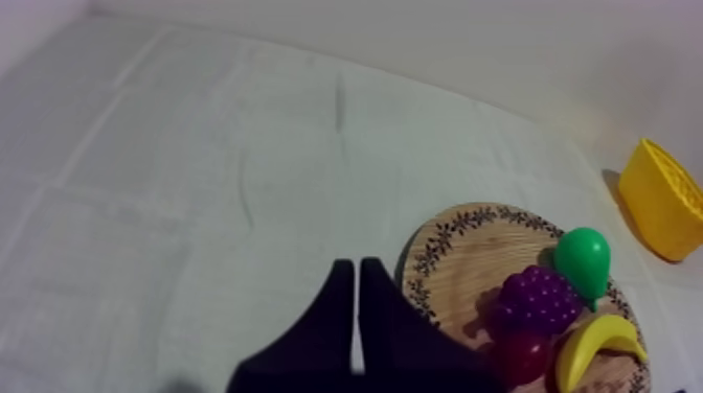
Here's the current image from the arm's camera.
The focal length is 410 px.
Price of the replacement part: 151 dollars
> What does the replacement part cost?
151 dollars
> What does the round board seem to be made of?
Wood
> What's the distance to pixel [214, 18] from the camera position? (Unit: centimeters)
60.6 cm.
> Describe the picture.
A dark gripper points over a pale surface toward a round wooden board holding toy-like fruit, with a yellow object at the right edge.
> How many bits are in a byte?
Eight bits
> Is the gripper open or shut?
The gripper's jaws are nearly shut, with only a narrow gap between them.
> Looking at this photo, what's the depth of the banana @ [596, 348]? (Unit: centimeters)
29.4 cm.
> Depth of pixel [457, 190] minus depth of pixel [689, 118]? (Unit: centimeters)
-19.9 cm.
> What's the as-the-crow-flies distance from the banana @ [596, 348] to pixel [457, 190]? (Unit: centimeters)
24.8 cm.
